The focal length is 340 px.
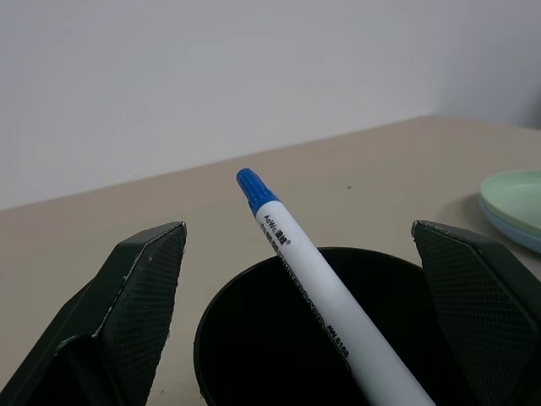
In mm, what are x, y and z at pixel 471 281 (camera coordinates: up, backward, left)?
(-17, -72, -44)

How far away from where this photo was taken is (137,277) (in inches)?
2.65

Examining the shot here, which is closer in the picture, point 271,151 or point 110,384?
point 110,384

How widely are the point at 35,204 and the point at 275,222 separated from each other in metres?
0.520

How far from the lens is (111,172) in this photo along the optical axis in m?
0.542

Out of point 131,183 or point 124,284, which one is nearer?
point 124,284

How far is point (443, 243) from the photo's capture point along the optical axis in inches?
3.35

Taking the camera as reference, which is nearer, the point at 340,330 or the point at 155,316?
the point at 155,316

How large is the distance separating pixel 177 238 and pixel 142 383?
0.128 ft

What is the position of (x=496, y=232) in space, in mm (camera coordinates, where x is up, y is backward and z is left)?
(-27, -325, -223)

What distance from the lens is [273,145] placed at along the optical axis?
0.647 metres

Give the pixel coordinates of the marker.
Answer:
(325, 285)

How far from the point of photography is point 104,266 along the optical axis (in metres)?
0.068

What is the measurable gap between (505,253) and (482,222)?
1.046ft

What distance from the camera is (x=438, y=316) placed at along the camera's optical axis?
90 mm

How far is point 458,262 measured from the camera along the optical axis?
0.255 feet

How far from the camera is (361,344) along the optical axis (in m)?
0.100

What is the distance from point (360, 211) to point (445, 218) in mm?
90
